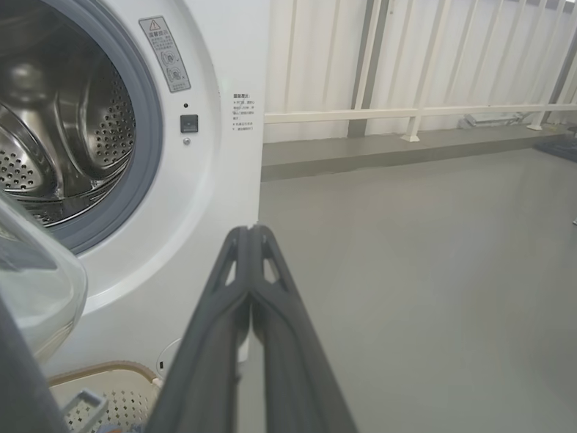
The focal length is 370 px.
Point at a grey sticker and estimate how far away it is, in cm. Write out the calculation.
Position in the image: (166, 54)
Endpoints: (150, 18), (183, 90)
Span in the image = √((183 - 150)² + (90 - 18)²) = 79 px
Actual span ≈ 8.2 cm
Distance from the camera = focal length · actual span / span in the image = 370 · 8.2 / 79 = 38.4 cm
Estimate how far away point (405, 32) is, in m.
1.452
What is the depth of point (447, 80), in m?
1.622
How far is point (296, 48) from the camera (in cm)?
139.4
